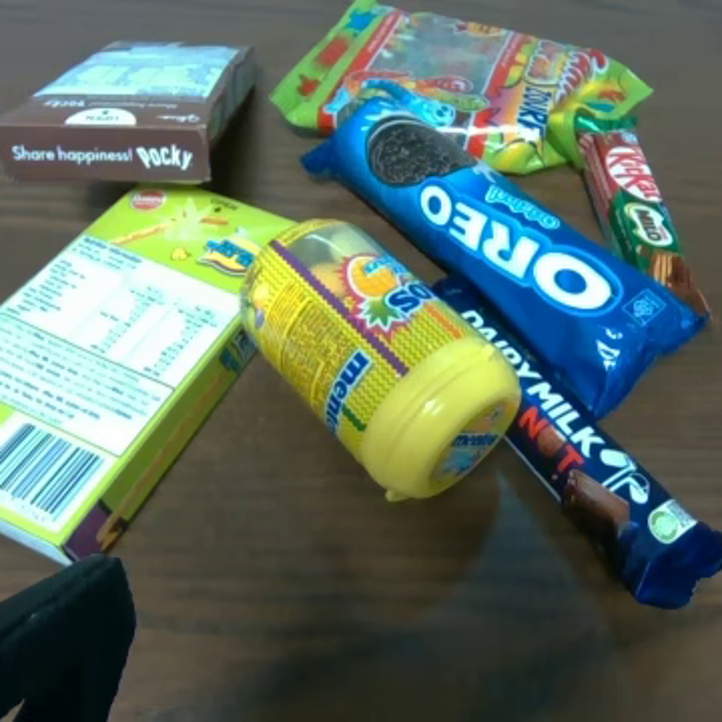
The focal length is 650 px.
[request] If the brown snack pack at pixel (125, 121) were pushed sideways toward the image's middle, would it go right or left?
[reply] right
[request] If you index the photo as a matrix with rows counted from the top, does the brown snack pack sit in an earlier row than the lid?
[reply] yes
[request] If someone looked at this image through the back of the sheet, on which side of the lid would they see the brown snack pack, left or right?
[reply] right
